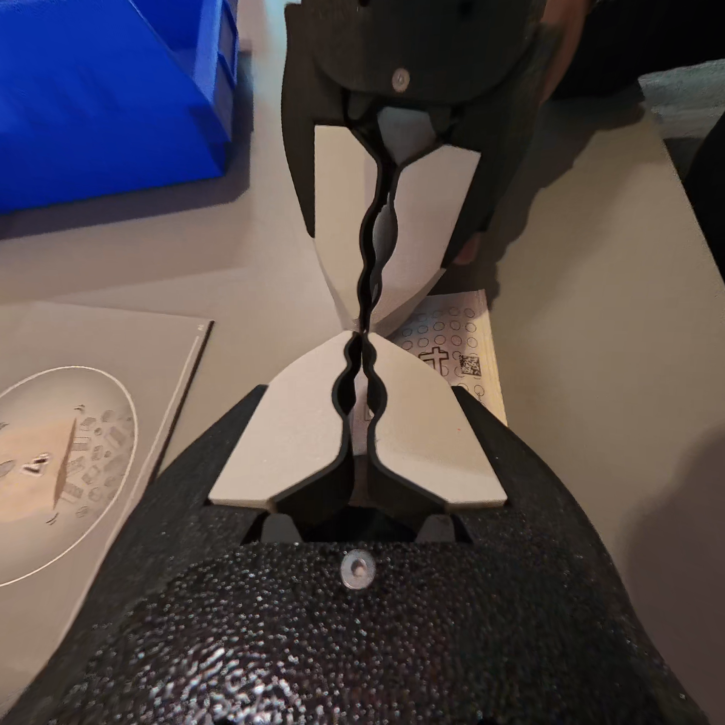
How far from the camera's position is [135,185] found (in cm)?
23.0

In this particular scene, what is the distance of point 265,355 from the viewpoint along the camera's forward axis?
0.175 metres

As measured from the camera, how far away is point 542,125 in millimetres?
224

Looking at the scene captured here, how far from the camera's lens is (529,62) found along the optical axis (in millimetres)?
91

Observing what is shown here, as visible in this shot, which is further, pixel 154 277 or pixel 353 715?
pixel 154 277

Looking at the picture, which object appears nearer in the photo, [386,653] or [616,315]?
[386,653]

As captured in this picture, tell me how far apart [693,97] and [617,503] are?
87.50 inches

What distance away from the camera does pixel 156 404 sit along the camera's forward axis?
16.8 centimetres

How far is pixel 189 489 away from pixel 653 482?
0.183 metres

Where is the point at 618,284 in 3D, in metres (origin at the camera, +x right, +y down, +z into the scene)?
(0.145, -0.044, 0.172)

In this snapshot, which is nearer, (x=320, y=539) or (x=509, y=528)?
(x=509, y=528)

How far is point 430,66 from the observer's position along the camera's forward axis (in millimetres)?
95

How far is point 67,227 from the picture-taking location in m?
0.228

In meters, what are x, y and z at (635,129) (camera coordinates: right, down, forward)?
(0.192, -0.164, 0.214)

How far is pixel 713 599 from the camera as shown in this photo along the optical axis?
0.392 ft

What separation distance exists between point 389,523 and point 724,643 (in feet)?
0.430

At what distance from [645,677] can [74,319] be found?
0.919 feet

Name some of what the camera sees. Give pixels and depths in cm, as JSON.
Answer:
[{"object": "grey booklet", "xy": [78, 431], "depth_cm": 16.5}, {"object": "beige table", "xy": [235, 255], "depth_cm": 20.5}, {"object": "blue plastic bin", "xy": [98, 98], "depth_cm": 17.3}]
